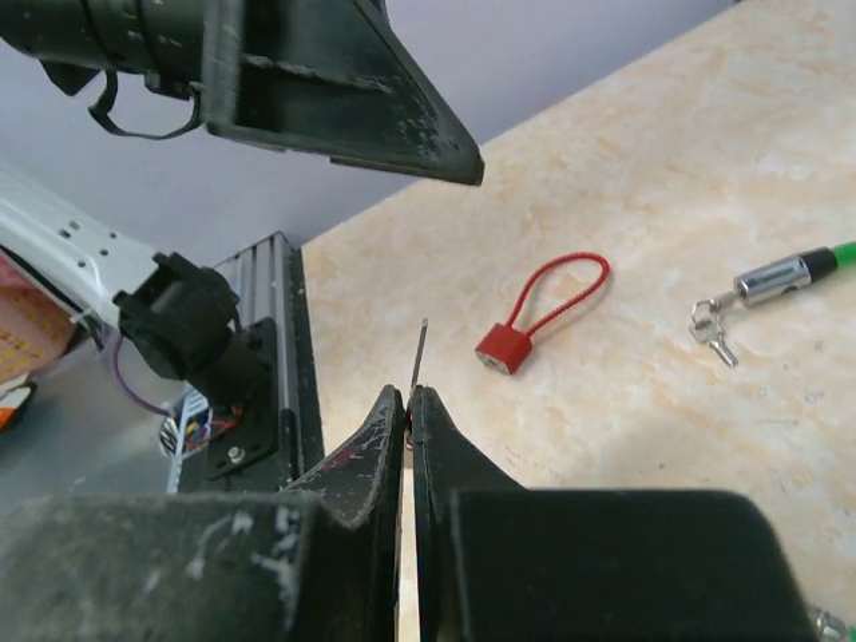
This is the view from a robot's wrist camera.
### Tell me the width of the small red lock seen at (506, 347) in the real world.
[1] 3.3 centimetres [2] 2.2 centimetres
[1] 3.3 centimetres

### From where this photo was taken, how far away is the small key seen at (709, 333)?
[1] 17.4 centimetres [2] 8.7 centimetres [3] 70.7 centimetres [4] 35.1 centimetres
[4] 35.1 centimetres

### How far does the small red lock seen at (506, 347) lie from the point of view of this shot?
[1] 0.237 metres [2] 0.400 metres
[2] 0.400 metres

